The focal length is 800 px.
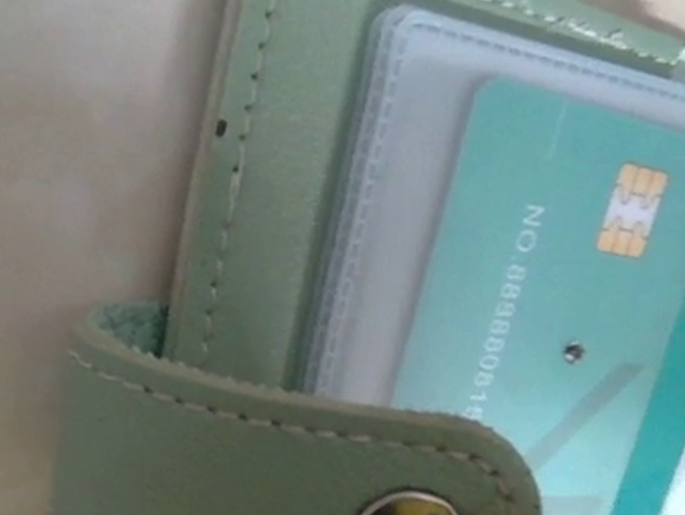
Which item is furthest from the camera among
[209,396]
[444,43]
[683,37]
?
[683,37]

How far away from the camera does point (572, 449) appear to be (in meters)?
0.11

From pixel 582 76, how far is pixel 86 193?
58 mm

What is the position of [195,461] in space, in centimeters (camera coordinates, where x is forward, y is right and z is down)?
(6.4, -1.2, 1.7)

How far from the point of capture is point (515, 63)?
9.1 cm

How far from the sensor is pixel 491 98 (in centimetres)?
9.0

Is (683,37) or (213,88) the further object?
(683,37)

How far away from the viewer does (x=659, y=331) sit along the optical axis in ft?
0.36

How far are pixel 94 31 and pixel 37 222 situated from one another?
0.02m

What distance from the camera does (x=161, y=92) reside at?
0.08m

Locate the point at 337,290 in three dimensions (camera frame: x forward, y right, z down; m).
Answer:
(0.087, -0.001, 0.004)

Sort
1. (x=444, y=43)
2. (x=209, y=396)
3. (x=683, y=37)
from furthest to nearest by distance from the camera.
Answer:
1. (x=683, y=37)
2. (x=444, y=43)
3. (x=209, y=396)

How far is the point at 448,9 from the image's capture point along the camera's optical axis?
89 mm

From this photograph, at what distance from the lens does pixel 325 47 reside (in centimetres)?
8.2

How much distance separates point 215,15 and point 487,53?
1.17 inches

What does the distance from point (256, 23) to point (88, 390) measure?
0.04 m

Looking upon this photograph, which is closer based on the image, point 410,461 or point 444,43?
point 410,461

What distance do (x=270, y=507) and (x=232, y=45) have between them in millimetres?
44

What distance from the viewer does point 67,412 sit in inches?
2.67

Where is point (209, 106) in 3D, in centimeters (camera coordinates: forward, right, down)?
(8.0, -1.3, -1.5)

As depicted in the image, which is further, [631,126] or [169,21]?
[631,126]

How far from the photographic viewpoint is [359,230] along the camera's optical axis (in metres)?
0.09
